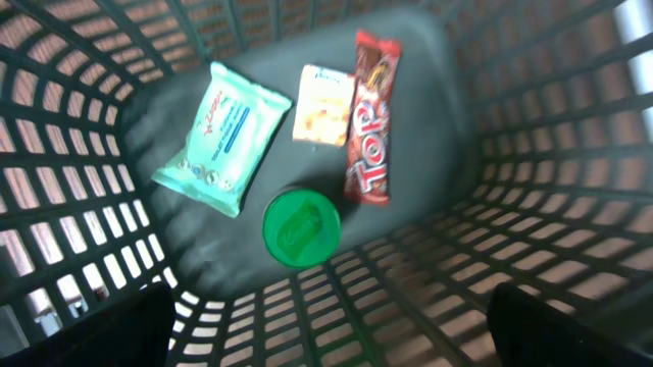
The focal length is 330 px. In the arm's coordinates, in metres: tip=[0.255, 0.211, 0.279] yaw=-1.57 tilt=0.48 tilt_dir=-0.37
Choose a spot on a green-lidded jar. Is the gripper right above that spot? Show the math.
Green-lidded jar: pixel (302, 228)
Spot straight below the gripper: (287, 221)
Error right in the picture ≈ 0.012 m
Error up in the picture ≈ -0.006 m
Picture right, in the arm's axes = (cos(yaw), sin(yaw)) = (cos(-1.57), sin(-1.57)) = (0.001, -1.000)
Picture up, in the arm's axes = (-sin(yaw), cos(yaw)) = (1.000, 0.001)
Move = error right × picture right + error up × picture up = 0.012 × (0.001, -1.000) + (-0.006) × (1.000, 0.001) = (-0.006, -0.012) m
New position = tip + move = (0.255, 0.211) + (-0.006, -0.012) = (0.249, 0.199) m
Length of the move = √((-0.006)² + (-0.012)²) = 0.013 m
Lined up (within 0.02 m)? 0.013 < 0.02, so yes
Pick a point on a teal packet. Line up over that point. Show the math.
Teal packet: pixel (207, 172)
Spot straight below the gripper: (287, 221)
Error right in the picture ≈ -0.072 m
Error up in the picture ≈ 0.040 m
Picture right, in the arm's axes = (cos(yaw), sin(yaw)) = (cos(-1.57), sin(-1.57)) = (0.001, -1.000)
Picture up, in the arm's axes = (-sin(yaw), cos(yaw)) = (1.000, 0.001)
Move = error right × picture right + error up × picture up = -0.072 × (0.001, -1.000) + 0.040 × (1.000, 0.001) = (0.040, 0.072) m
New position = tip + move = (0.255, 0.211) + (0.040, 0.072) = (0.295, 0.283) m
Length of the move = √(0.040² + 0.072²) = 0.082 m
Already lined up (within 0.02 m)? 0.082 ≥ 0.02, so no
